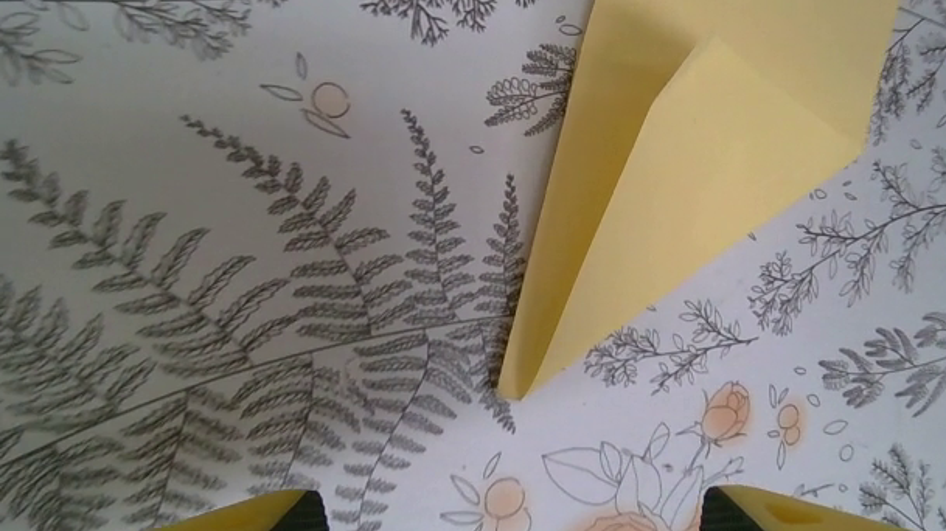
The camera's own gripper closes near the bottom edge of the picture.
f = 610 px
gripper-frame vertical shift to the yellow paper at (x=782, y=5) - up: 0.071 metres
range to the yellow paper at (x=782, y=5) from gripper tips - 0.156 metres
